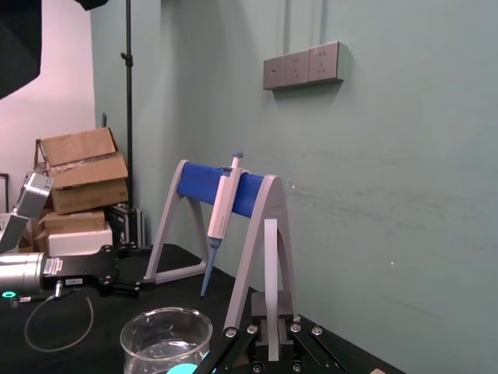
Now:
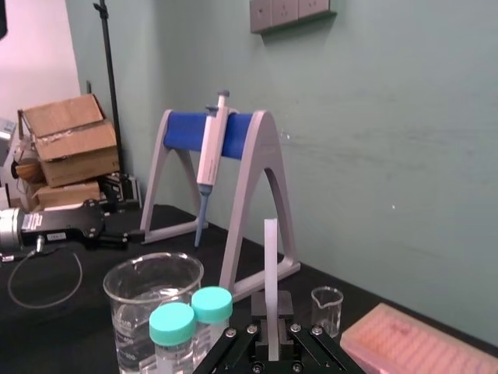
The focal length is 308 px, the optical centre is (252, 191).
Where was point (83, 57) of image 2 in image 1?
[102, 92]
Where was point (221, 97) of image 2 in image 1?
[235, 158]
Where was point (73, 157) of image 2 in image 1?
[83, 187]
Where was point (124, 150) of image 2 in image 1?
[134, 184]
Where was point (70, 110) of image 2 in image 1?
[85, 141]
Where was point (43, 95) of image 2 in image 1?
[60, 124]
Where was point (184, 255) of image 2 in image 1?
[196, 312]
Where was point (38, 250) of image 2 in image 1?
[57, 295]
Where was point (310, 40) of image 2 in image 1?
[317, 101]
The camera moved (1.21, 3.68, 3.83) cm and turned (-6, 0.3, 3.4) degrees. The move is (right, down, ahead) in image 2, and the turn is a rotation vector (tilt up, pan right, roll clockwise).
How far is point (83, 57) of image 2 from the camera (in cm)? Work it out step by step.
Match in image 1: (102, 92)
Lens distortion: small
Without the rotation = (102, 92) rotated by (6, -0.3, -3.4) degrees = (87, 64)
Parallax in y = 64 − 57 = 7 px, too small to triangulate
Depth ≈ 212.7 cm
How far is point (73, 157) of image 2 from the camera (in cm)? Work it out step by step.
Match in image 1: (83, 187)
Lens distortion: small
Without the rotation = (83, 187) rotated by (6, -0.3, -3.4) degrees = (79, 165)
Parallax in y = 165 − 157 = 8 px, too small to triangulate
Depth ≈ 167.4 cm
